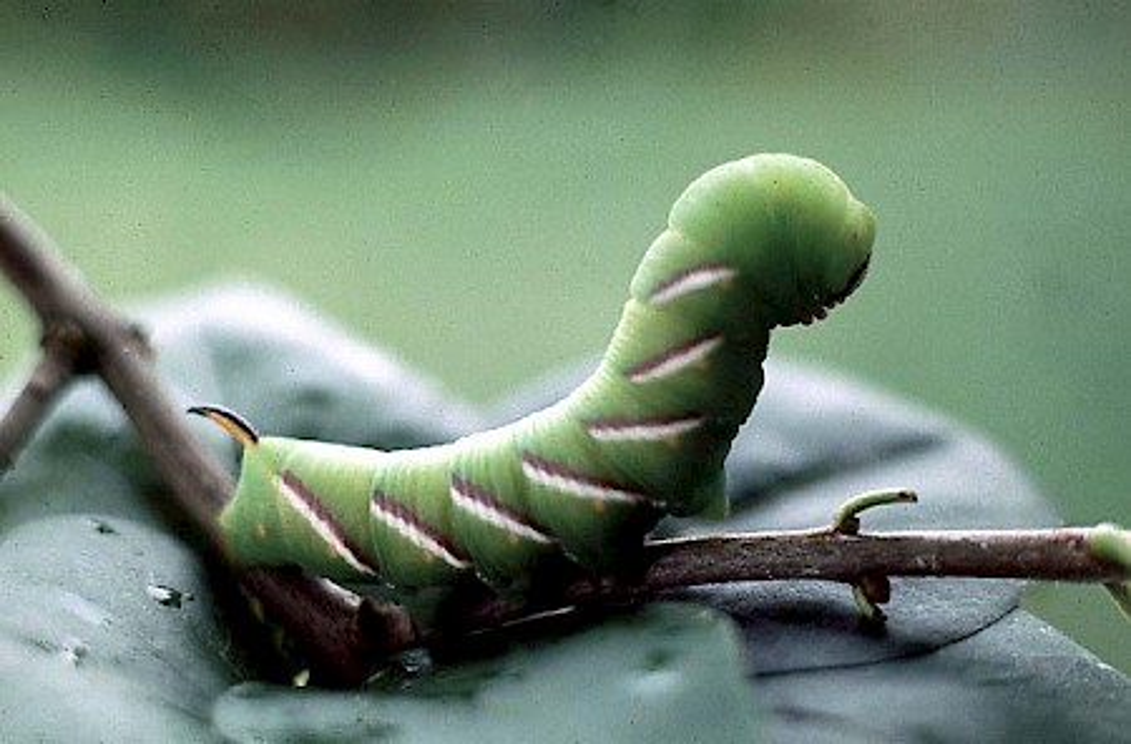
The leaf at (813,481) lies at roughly 217 millimeters from the camera.
